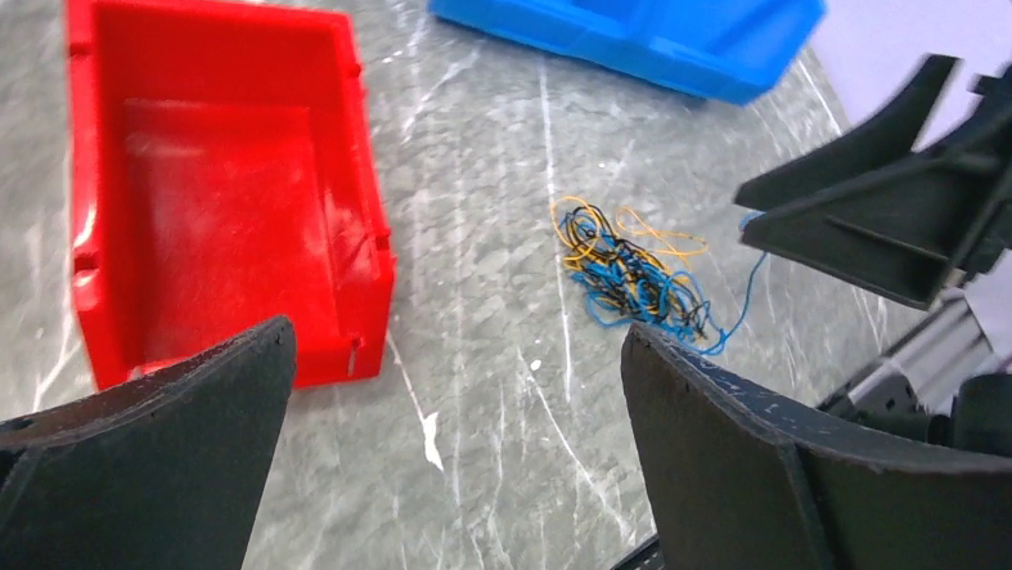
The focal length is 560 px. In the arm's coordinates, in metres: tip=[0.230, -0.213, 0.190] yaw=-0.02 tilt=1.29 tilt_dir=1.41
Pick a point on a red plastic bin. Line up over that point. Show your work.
Red plastic bin: at (234, 234)
Where the gripper would land: (321, 403)
Offset right in the picture: about -0.057 m
Offset up in the picture: about 0.085 m
Picture right, in the arm's axes = (cos(yaw), sin(yaw)) = (cos(-0.02), sin(-0.02)) = (1.000, -0.020)
Picture up, in the arm's axes = (-sin(yaw), cos(yaw)) = (0.020, 1.000)
Move = offset right * picture right + offset up * picture up = -0.057 * (1.000, -0.020) + 0.085 * (0.020, 1.000) = (-0.055, 0.086) m
Target = tip + move = (0.230, -0.213) + (-0.055, 0.086) = (0.175, -0.127) m
Length of the move = sqrt((-0.055)^2 + 0.086^2) = 0.102 m
Lined up to begin with (within 0.02 m)? 0.102 >= 0.02, so no
